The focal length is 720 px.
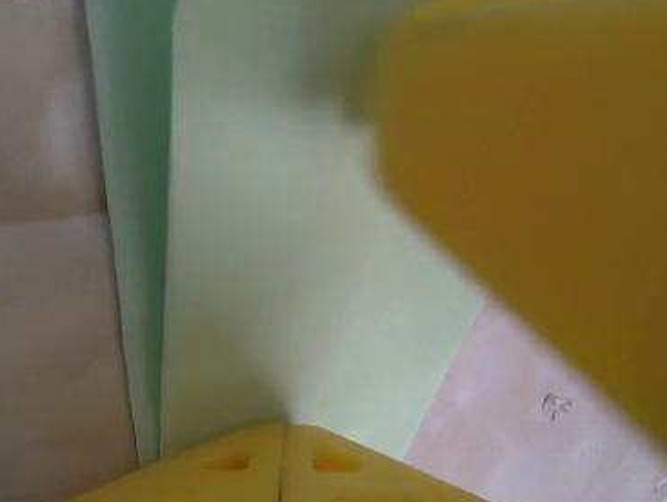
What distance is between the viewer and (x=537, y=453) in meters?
0.149

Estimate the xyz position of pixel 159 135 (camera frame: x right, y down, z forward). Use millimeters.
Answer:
(-18, -12, 71)

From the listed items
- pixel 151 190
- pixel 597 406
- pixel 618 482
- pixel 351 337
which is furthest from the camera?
pixel 618 482

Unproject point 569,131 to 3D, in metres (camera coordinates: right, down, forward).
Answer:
(0.016, -0.008, 0.049)

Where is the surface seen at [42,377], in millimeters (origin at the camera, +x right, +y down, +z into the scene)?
(-29, 13, 70)

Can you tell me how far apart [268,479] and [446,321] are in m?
0.047

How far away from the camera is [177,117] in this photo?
0.235ft

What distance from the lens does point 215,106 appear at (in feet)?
0.244

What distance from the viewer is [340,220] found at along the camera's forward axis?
3.63 inches

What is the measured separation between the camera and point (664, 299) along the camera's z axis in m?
0.045

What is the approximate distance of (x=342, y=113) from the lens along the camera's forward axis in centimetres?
8.6

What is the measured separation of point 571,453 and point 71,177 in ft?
0.429

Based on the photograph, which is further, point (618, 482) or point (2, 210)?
point (618, 482)

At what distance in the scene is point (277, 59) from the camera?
7.8 cm

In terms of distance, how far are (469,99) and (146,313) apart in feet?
0.135

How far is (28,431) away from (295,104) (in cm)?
4.5

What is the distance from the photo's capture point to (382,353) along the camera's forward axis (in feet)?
0.349

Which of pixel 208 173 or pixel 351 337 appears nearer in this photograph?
pixel 208 173

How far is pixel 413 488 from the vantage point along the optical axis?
0.076 meters

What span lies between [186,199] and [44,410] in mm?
26

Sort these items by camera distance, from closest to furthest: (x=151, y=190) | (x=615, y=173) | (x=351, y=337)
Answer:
(x=615, y=173)
(x=151, y=190)
(x=351, y=337)

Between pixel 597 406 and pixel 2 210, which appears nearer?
pixel 2 210

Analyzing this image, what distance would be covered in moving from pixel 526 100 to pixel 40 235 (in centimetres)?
4.4
